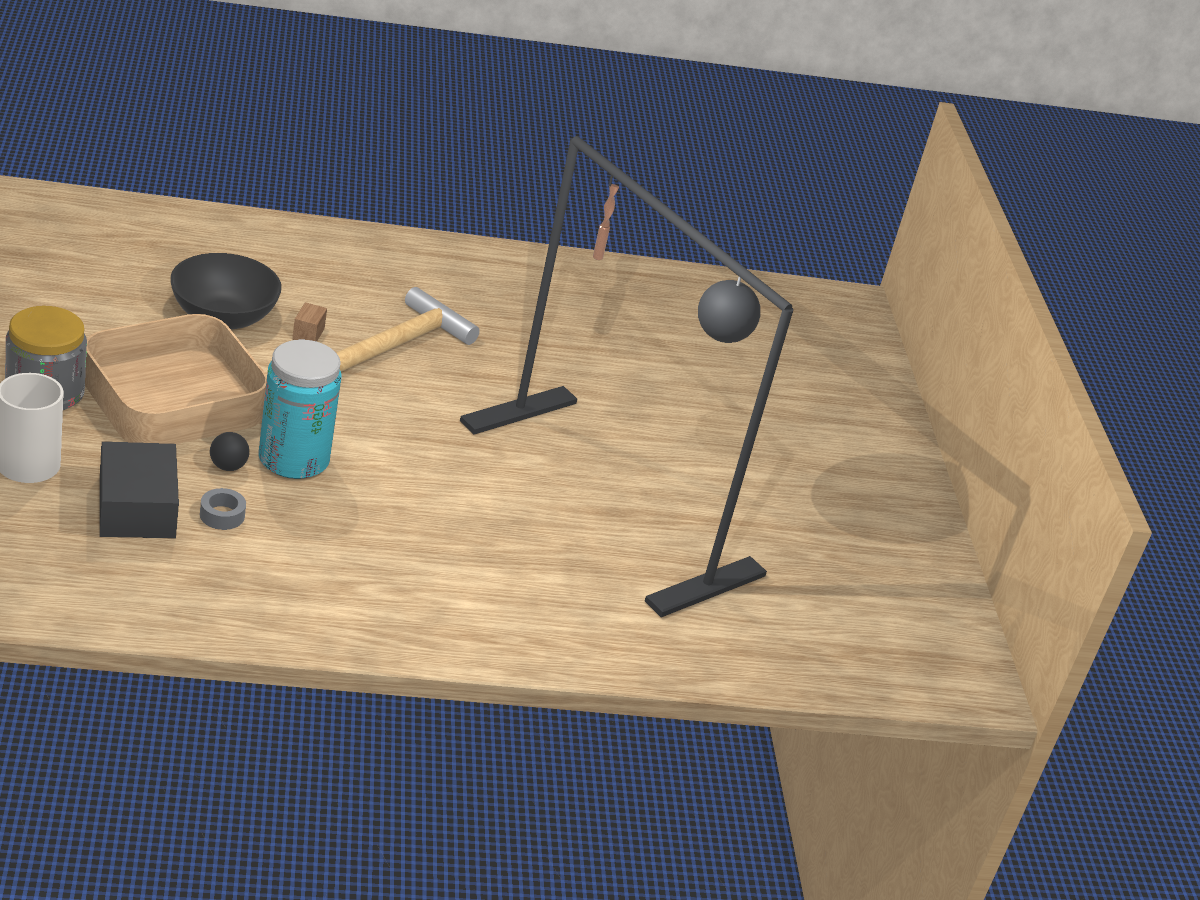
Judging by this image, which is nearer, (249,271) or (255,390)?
(255,390)

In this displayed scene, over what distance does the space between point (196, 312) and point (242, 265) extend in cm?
12.8

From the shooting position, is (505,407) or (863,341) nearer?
(505,407)

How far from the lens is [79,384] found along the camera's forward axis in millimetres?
2301

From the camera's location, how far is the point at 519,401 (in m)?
2.459

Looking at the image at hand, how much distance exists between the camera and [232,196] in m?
4.239

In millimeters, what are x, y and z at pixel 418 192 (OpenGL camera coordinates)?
(-400, 568, -4402)

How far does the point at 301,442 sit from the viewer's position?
225.1 centimetres

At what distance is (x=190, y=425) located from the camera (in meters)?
2.293

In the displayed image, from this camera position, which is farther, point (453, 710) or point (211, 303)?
point (453, 710)

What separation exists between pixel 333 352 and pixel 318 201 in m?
2.105

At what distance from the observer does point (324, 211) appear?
167.78 inches

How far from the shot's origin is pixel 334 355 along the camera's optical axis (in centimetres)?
224.6

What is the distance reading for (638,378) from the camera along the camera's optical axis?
2589 mm

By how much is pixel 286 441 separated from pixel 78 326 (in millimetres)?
277

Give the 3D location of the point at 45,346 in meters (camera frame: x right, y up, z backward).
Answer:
(-0.623, 0.116, -2.240)

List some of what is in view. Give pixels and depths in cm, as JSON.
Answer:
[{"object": "jar", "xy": [300, 409], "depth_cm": 222.3}]

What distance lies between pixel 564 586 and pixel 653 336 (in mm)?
553
